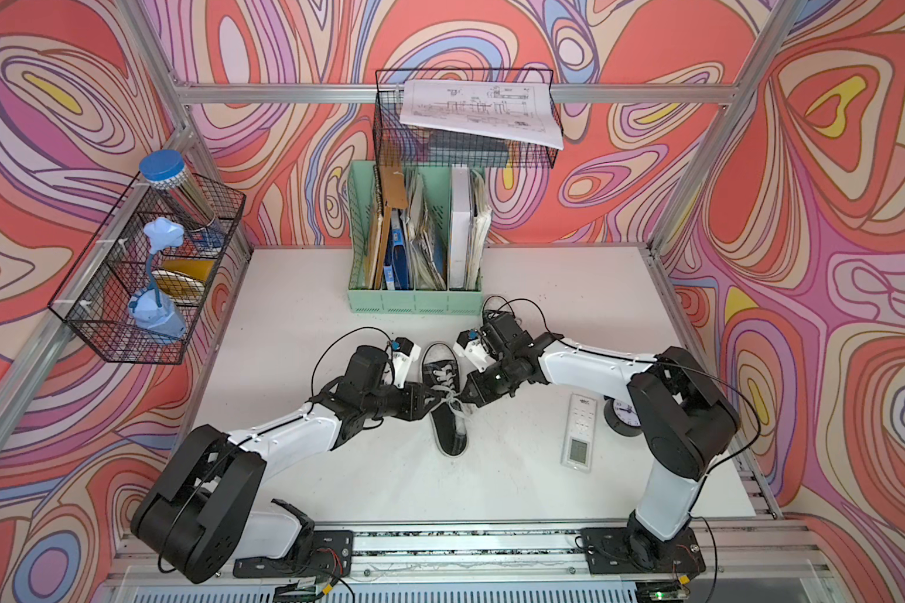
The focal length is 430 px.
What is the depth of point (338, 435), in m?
0.632
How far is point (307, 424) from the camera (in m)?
0.575
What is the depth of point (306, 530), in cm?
65.9
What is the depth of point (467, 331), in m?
0.880
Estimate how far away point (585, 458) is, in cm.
84.1
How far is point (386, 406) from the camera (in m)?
0.751
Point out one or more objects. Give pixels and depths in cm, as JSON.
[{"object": "white book in organizer", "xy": [457, 280], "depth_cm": 109.8}, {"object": "white remote control", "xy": [577, 441], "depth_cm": 85.9}, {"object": "green perforated file organizer", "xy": [361, 300], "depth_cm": 104.0}]
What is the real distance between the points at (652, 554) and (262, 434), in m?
0.604
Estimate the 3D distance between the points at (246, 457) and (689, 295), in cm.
111.1
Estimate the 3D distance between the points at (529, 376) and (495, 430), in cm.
25.1
